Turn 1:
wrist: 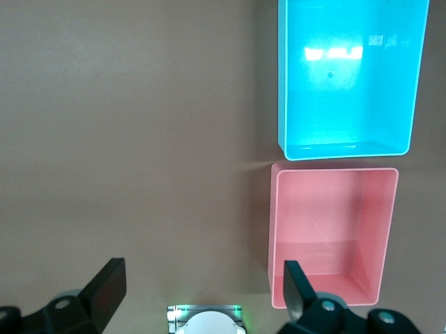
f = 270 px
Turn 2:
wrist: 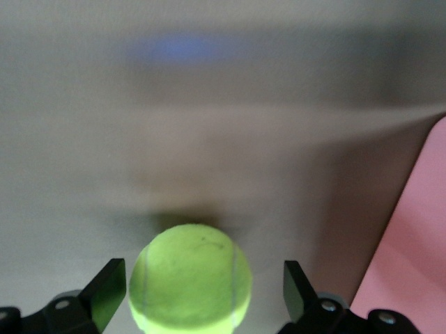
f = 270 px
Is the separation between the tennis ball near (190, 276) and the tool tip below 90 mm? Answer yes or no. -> Yes.
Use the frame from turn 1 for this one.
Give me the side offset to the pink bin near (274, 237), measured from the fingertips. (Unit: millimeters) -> 117 to the right
